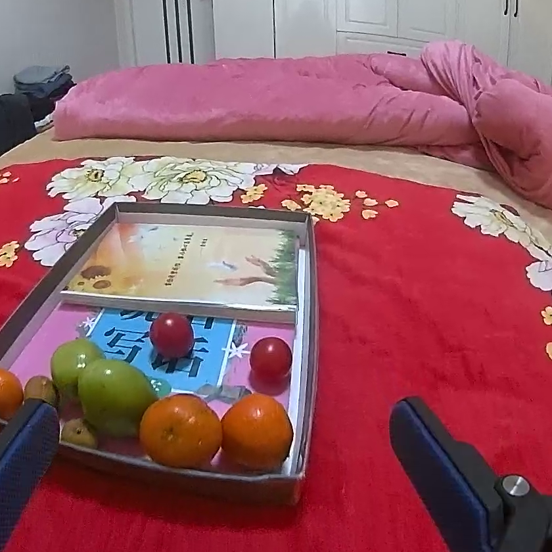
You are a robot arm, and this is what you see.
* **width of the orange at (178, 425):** 4.1 cm.
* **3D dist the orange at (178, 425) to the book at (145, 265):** 21.6 cm.
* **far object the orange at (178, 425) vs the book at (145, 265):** The book.
